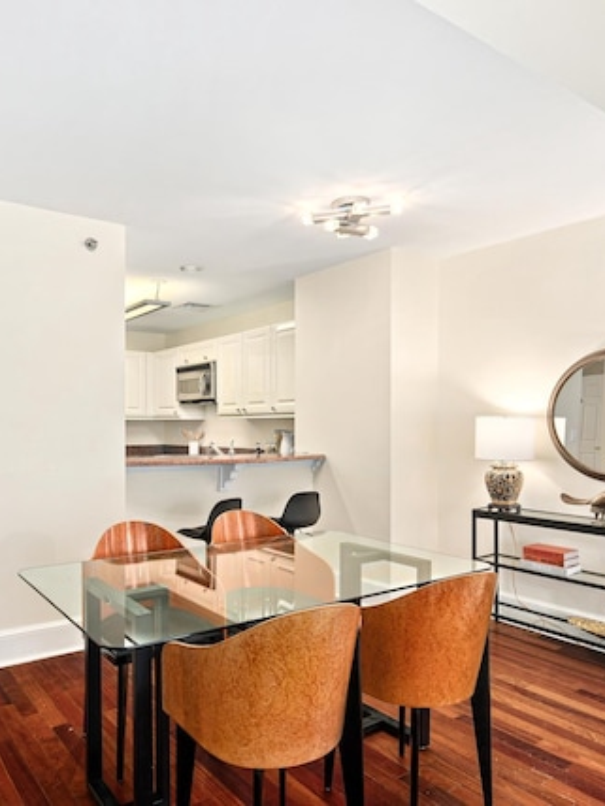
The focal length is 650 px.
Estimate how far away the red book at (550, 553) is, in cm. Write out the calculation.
Edge pixels: (522, 549), (578, 558)
Real size ≈ 31.6 cm
Apparent size = √((578 - 522)² + (558 - 549)²) = 57 px
Depth = focal length × real size / apparent size = 650 × 31.6 / 57 = 360.4 cm
